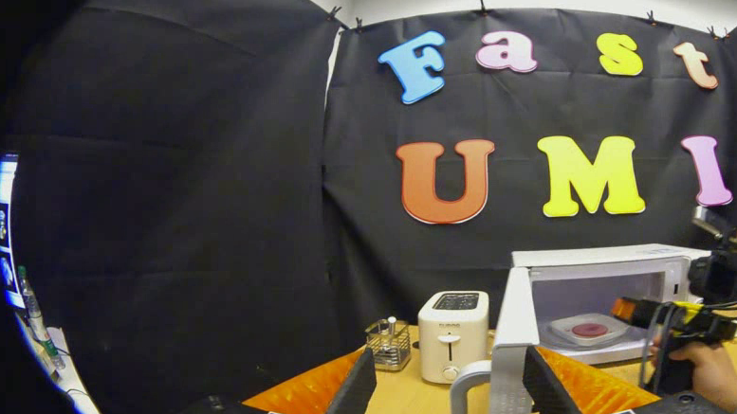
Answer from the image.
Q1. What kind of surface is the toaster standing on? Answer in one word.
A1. Table

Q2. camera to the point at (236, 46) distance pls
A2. ~75.0 cm

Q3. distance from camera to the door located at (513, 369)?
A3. ~13.8 cm

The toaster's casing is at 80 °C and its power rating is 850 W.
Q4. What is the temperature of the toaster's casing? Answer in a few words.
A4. 80 °C

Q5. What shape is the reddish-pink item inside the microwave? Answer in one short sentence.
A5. It is round.

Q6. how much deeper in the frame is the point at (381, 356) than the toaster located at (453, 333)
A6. ~8.3 cm

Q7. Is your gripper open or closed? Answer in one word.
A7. Open

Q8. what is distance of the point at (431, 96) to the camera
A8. ~95.6 cm

